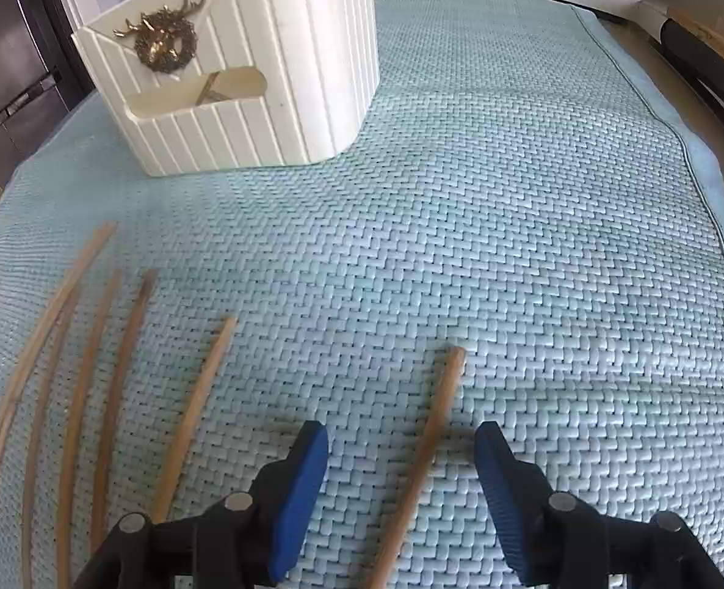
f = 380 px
[INFO] farther one between the holder at column 296, row 60 and pixel column 268, row 129: pixel column 268, row 129
[INFO] spatial distance the holder at column 296, row 60 to pixel column 536, row 410 (cm): 17.8
[INFO] pixel column 238, row 295 depth value (cm): 16.2
[INFO] distance pixel column 372, row 317 to pixel column 444, row 565 (cm): 9.6
